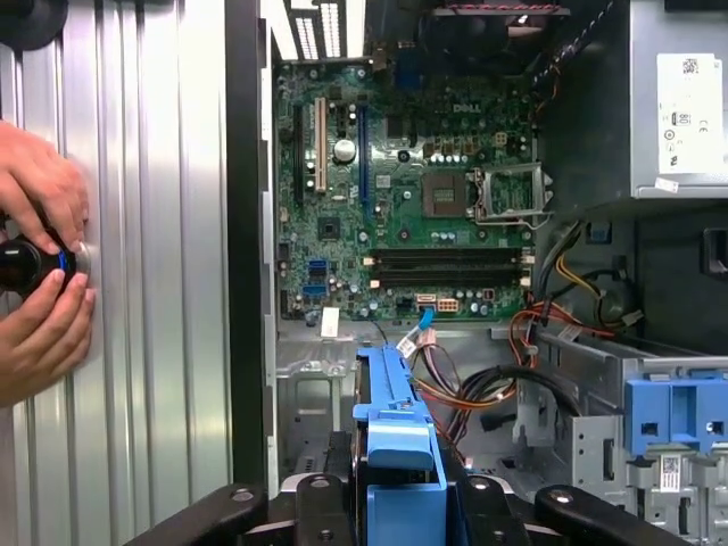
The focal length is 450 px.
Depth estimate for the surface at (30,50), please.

Relative to the camera, the surface at (30,50) sits at a depth of 43.4 centimetres.

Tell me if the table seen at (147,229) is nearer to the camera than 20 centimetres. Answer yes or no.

No

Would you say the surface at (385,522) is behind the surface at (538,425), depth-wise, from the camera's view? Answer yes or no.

No

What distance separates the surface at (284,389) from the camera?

Relative to the camera, the surface at (284,389) sits at a depth of 44.4 centimetres.

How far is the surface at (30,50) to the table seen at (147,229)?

In the real scene, the surface at (30,50) and the table seen at (147,229) are separated by 20.6 centimetres, point to point.

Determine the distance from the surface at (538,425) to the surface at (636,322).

The surface at (538,425) and the surface at (636,322) sit about 14.6 centimetres from each other.

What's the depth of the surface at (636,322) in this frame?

From the viewpoint of this photo, the surface at (636,322) is 43.2 centimetres away.

